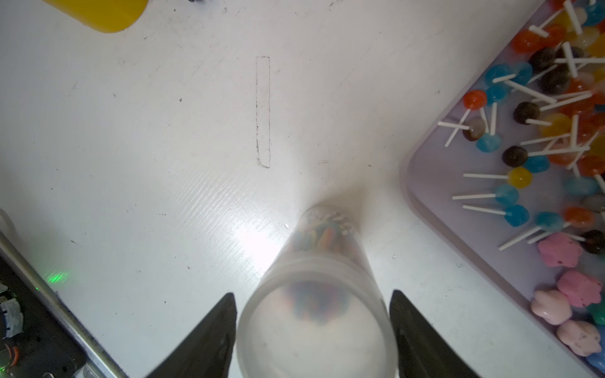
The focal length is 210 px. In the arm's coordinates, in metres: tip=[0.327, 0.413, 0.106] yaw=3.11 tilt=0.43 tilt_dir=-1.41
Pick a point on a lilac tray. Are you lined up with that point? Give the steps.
Lilac tray: at (473, 231)
Going straight down, the gripper lands at: (318, 242)
Gap right in the picture ≈ 0.123 m
Gap up in the picture ≈ 0.014 m
Picture right, in the arm's axes = (cos(yaw), sin(yaw)) = (cos(3.11), sin(3.11)) = (-1.000, 0.032)
Picture up, in the arm's axes = (-sin(yaw), cos(yaw)) = (-0.032, -1.000)
Move = gap right × picture right + gap up × picture up = 0.123 × (-1.000, 0.032) + 0.014 × (-0.032, -1.000) = (-0.123, -0.010) m
Target = tip + move = (0.327, 0.413) + (-0.123, -0.010) = (0.204, 0.403) m
Distance to move = √((-0.123)² + (-0.010)²) = 0.123 m
Lined up (within 0.02 m)? 0.123 ≥ 0.02, so no
